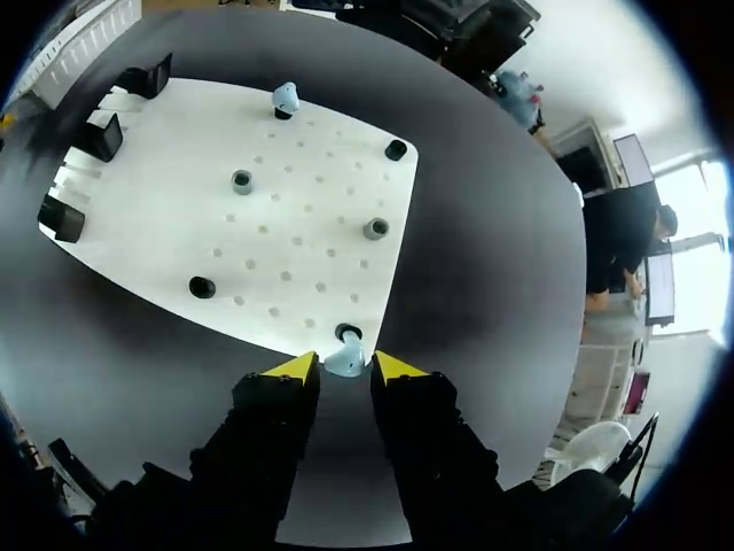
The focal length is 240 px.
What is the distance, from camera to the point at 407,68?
18.9 cm

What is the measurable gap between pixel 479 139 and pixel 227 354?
28.3cm

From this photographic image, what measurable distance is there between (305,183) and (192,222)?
70mm

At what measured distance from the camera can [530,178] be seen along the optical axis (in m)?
0.23

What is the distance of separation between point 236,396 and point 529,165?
0.36 m

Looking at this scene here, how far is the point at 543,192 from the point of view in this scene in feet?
0.77

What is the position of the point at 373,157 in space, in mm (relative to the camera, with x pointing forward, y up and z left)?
(150, 73, -13)

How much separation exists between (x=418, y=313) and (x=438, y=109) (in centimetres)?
19.2

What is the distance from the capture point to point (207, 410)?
0.346 feet

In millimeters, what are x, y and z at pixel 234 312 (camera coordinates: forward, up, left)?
(115, -24, 62)

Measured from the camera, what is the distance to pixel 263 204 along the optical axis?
4.95 inches

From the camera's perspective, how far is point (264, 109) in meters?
0.13

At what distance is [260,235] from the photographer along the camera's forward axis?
0.406 ft

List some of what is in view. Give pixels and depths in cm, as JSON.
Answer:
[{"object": "pale blue earbud", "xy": [344, 362], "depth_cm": 10.1}, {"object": "black peg", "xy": [342, 331], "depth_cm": 12.6}]

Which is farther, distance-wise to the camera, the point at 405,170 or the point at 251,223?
the point at 405,170

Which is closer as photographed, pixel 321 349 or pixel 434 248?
pixel 321 349

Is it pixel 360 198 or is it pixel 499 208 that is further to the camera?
pixel 499 208

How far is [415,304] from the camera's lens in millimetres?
152
